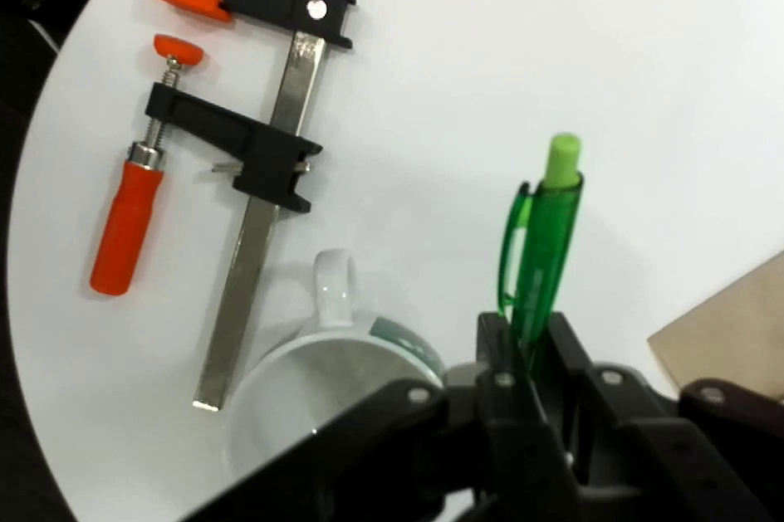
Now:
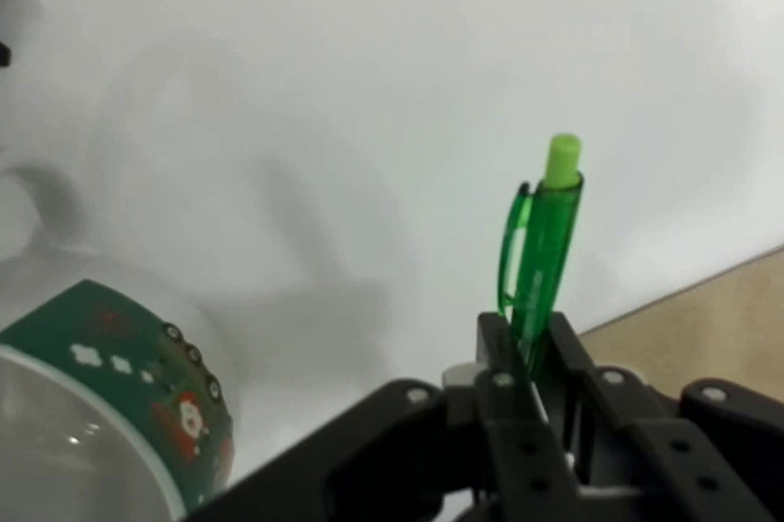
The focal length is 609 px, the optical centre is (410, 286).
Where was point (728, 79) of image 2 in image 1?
[715, 165]
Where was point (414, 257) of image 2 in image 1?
hidden
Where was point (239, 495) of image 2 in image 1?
on the gripper
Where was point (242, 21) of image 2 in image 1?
[436, 171]
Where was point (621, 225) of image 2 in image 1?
[669, 258]
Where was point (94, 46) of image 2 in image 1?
[355, 196]
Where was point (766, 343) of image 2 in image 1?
[779, 322]
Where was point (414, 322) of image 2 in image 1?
hidden
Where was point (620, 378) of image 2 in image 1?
on the gripper
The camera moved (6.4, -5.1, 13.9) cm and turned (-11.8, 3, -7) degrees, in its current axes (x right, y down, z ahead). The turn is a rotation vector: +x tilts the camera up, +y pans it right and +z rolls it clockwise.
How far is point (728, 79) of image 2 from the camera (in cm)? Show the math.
Same point in image 1: (715, 165)
Lens distortion: small
Without the rotation = (715, 165) rotated by (11.8, -3, 7) degrees = (713, 71)
Parallax in x = 713 - 728 = -15 px
Pixels from centre = 713 - 410 = 303 px
Depth = (focal length × move right - pixels from centre × move ahead) / parallax = (609 × 6.4 - 303 × 13.9) / (-15) = (3897.6 - 4211.7) / (-15) = -314.1 / (-15) = 20.9 cm
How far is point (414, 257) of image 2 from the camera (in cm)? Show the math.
Same point in image 1: hidden, so can't triangulate
Estimated depth ≈ 22.8 cm
